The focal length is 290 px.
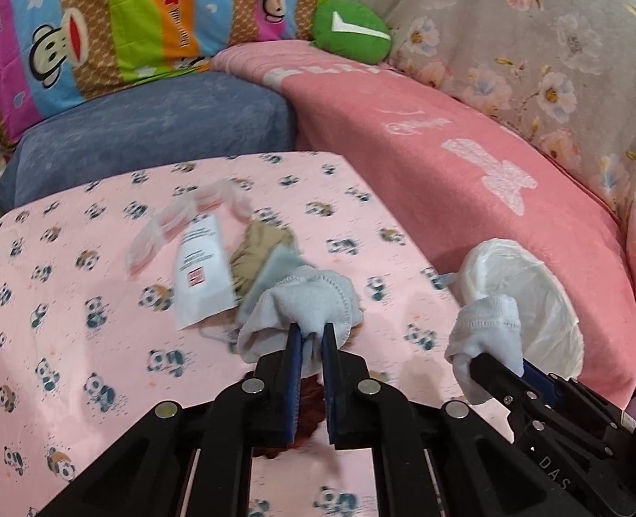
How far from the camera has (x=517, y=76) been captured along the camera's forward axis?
2.169 ft

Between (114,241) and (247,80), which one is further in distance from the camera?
(247,80)

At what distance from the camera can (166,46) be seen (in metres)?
0.593

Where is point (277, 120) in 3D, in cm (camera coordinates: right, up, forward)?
(-10.4, 36.1, 68.2)

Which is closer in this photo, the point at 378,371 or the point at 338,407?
the point at 338,407

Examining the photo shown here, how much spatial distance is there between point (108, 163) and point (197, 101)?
0.294 m

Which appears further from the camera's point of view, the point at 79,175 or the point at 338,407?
the point at 79,175

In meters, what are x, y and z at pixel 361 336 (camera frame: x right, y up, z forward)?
(0.042, -0.075, 0.265)

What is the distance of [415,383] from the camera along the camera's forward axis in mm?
242

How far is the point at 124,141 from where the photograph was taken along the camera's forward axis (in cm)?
43.0

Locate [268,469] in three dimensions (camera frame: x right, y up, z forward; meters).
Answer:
(-0.037, -0.163, 0.174)

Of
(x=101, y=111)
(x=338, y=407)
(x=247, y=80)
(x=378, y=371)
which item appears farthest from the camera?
(x=247, y=80)

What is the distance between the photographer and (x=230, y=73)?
0.759 meters

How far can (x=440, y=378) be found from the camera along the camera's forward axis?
0.248 m

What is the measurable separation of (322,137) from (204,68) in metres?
0.570

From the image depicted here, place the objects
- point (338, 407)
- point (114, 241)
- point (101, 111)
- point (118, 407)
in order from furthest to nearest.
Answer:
point (101, 111) → point (114, 241) → point (118, 407) → point (338, 407)

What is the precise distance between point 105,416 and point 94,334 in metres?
0.081

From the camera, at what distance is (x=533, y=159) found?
26.04 inches

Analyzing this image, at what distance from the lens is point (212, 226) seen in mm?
276

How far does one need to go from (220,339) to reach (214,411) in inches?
7.31

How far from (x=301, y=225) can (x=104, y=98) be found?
768 millimetres

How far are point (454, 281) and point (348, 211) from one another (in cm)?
18.1

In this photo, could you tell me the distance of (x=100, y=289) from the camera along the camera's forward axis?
0.233 m
